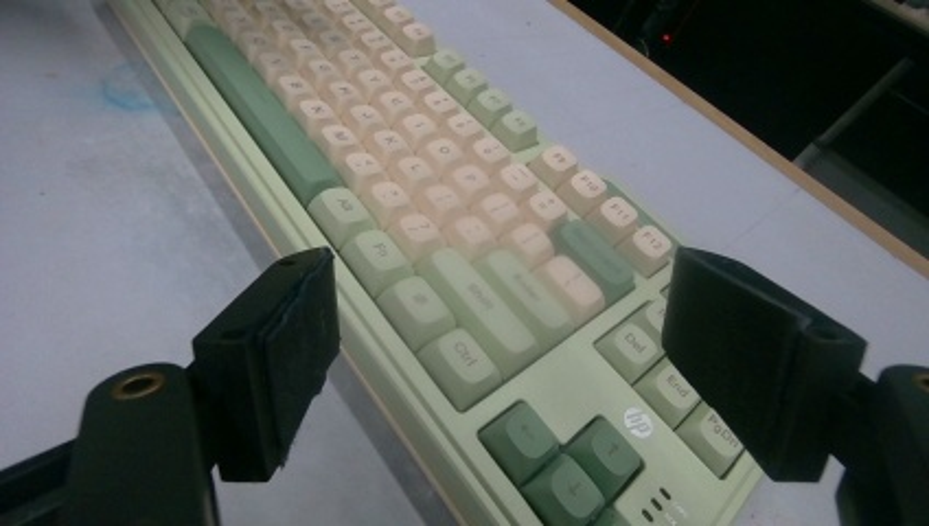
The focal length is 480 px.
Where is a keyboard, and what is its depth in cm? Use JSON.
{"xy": [388, 161], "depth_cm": 19.9}
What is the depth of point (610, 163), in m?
0.312
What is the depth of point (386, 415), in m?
0.153
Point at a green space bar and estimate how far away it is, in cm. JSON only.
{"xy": [299, 158], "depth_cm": 18.2}
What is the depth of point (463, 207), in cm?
19.1
